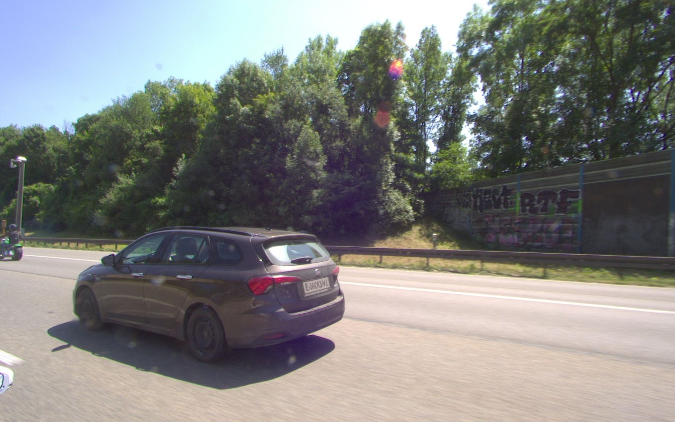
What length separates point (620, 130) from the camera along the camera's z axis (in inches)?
666

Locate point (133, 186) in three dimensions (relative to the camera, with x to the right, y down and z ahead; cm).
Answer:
(-1994, -224, 3780)

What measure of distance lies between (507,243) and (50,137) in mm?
72721

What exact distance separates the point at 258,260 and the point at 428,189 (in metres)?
32.8

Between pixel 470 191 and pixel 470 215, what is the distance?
164 cm

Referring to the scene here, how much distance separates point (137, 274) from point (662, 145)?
24.1 meters

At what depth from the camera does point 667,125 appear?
23530 mm

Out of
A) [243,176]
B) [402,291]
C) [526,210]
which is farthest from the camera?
[243,176]

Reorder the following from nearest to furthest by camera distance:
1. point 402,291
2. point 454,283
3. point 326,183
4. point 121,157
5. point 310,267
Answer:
1. point 310,267
2. point 402,291
3. point 454,283
4. point 326,183
5. point 121,157

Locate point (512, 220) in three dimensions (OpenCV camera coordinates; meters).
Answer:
(10.68, 0.54, 22.73)

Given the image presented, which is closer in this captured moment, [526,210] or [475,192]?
[526,210]

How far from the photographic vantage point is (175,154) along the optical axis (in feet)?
129

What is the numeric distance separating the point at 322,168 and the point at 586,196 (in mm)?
15704

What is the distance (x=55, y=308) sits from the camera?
7146 millimetres

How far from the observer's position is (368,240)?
24786 mm

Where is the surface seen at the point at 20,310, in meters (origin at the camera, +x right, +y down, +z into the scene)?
(-5.72, 1.73, 6.95)

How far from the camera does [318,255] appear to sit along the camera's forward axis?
4443 mm

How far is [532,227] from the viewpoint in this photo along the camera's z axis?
21.3 m

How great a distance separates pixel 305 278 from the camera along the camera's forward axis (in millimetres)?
3969

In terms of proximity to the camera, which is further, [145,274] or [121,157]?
[121,157]

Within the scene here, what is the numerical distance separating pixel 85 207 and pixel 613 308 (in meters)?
50.7

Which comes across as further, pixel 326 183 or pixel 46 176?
pixel 46 176

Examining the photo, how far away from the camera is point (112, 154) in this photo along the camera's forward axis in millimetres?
46839
